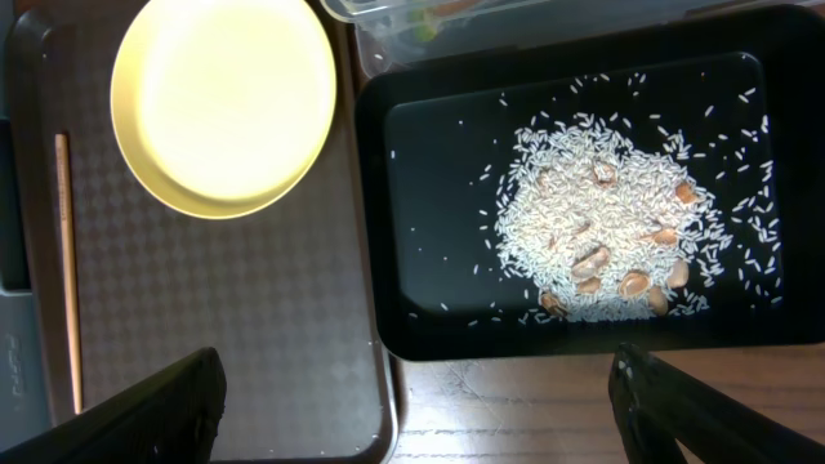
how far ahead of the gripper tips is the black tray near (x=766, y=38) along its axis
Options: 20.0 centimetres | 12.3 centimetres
20.0 centimetres
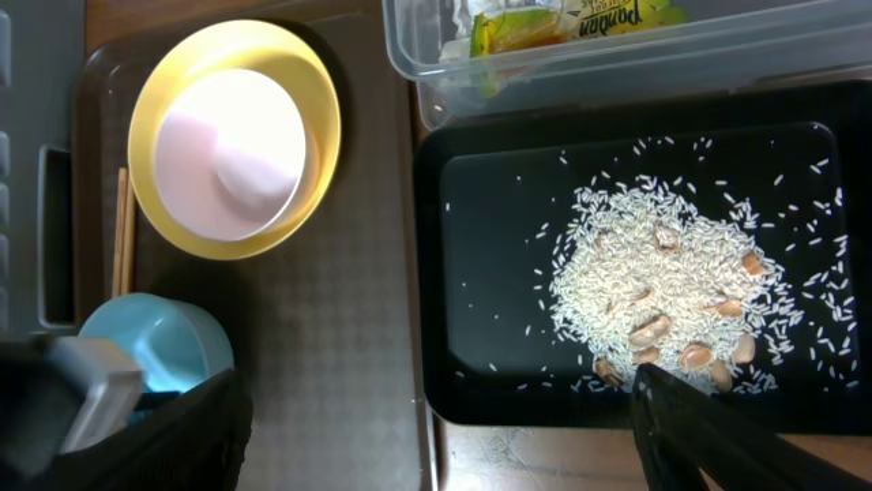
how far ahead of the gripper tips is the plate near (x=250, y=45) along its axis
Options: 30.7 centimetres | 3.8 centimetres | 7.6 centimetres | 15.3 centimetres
30.7 centimetres
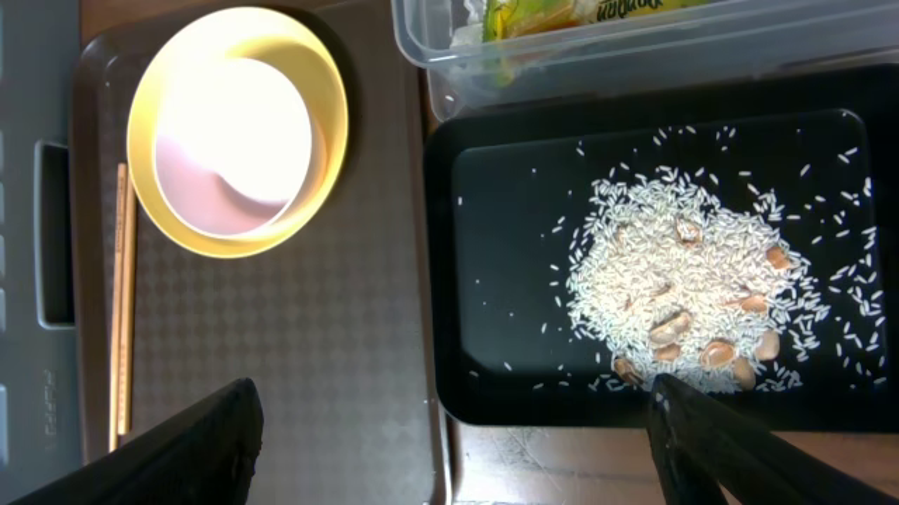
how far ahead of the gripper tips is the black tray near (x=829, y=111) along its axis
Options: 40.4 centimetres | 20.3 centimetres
20.3 centimetres
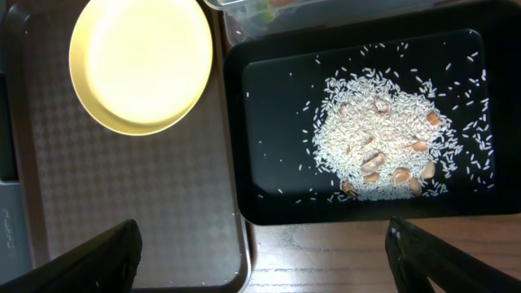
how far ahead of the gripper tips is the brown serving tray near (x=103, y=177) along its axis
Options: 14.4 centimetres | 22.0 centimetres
22.0 centimetres
